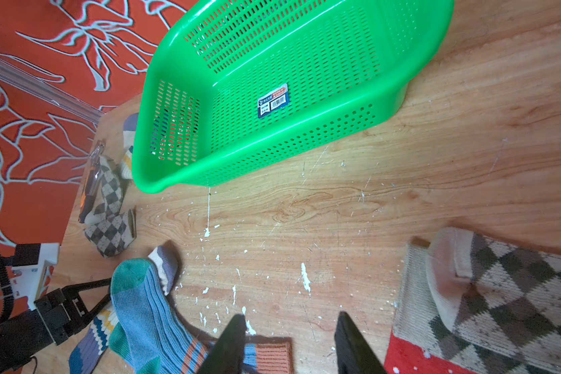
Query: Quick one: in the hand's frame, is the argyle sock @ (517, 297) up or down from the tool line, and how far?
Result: 4.1 centimetres down
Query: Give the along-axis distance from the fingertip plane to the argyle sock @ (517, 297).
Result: 5.1 centimetres
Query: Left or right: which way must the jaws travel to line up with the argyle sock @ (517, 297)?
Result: Right
